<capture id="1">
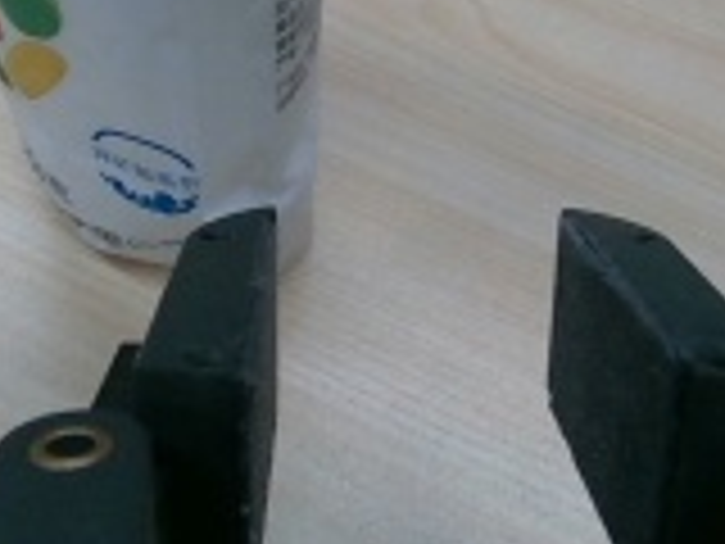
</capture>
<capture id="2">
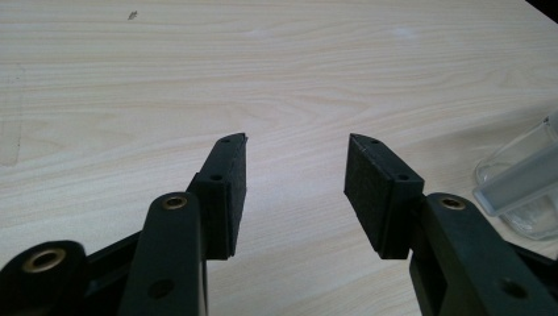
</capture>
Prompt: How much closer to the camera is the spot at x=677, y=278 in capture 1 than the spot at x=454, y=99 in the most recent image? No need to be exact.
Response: 0.22 metres.

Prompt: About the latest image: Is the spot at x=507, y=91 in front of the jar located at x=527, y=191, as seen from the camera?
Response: No.

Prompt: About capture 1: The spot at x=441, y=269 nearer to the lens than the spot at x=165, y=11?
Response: No.

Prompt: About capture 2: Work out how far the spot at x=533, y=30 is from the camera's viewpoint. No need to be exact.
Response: Approx. 0.46 metres.

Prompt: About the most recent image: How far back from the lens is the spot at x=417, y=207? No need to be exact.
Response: Approx. 0.08 metres.

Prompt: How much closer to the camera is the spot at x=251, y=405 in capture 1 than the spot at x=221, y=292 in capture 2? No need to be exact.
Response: 0.08 metres.

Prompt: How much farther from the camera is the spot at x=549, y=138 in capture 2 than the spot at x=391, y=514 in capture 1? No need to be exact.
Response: 0.03 metres.

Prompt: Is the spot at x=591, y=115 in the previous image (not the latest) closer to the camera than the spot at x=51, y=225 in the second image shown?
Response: No.

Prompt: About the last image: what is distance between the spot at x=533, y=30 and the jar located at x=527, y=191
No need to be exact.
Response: Approx. 0.45 metres.

